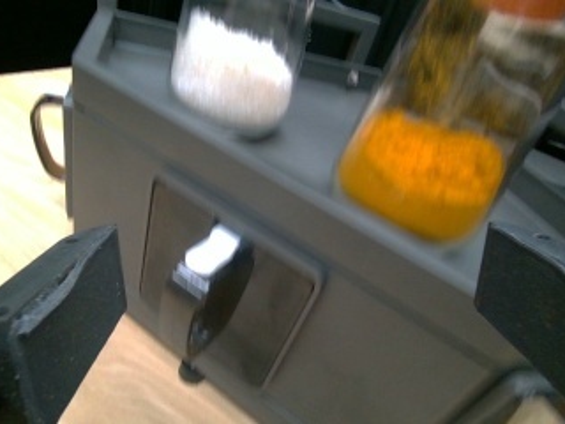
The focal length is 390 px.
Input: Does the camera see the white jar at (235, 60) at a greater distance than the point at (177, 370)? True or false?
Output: false
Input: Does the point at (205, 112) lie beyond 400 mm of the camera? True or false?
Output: false
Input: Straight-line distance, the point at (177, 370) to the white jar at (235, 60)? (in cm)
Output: around 16.7 cm
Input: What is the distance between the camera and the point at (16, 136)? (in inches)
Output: around 12.2 in
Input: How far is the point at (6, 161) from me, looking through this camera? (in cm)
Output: around 28.4 cm
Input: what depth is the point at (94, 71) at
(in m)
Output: around 0.157 m
